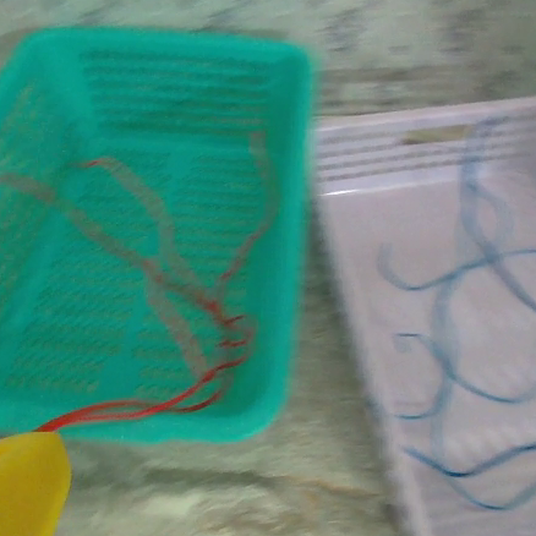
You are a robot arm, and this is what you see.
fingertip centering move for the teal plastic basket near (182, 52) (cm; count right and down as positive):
(-11.1, -7.1)
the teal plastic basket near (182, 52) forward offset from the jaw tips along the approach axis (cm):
40.8
